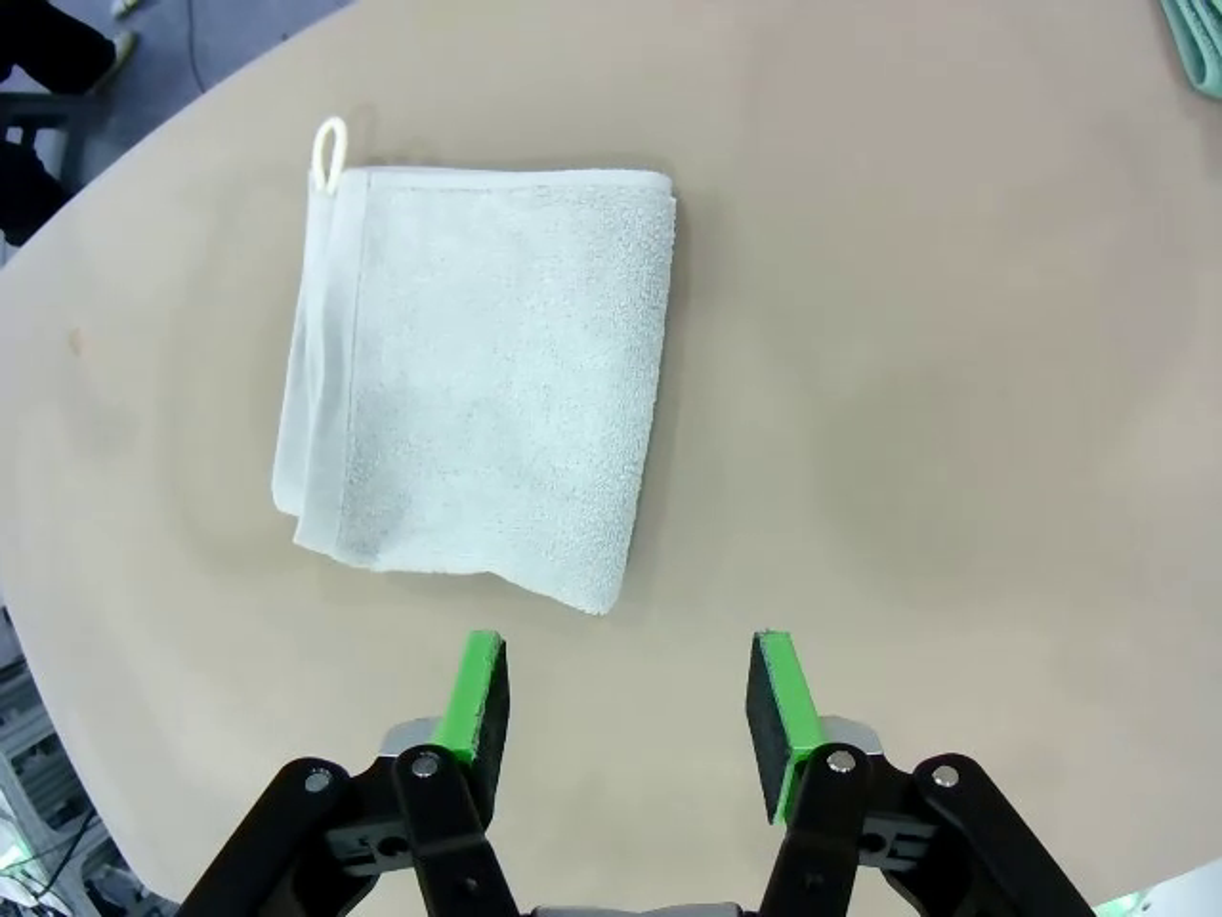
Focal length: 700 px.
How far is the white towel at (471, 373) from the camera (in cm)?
31.1
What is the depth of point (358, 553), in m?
0.32
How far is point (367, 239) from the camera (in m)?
0.30
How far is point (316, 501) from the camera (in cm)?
31.8
